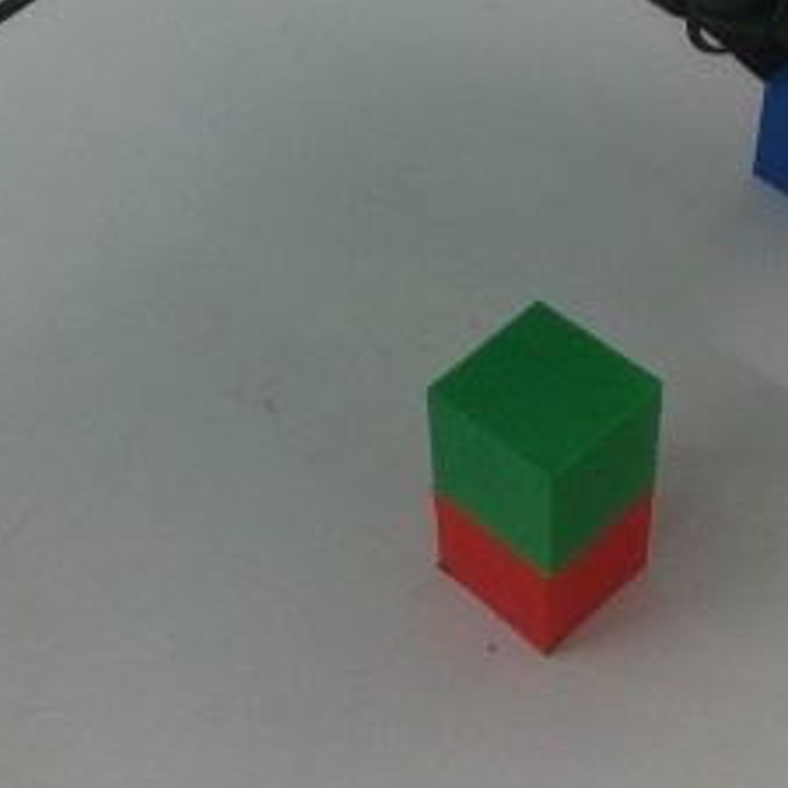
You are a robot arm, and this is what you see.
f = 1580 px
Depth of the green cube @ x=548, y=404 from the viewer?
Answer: 46 cm.
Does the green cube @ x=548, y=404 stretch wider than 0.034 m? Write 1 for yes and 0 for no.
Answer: 1
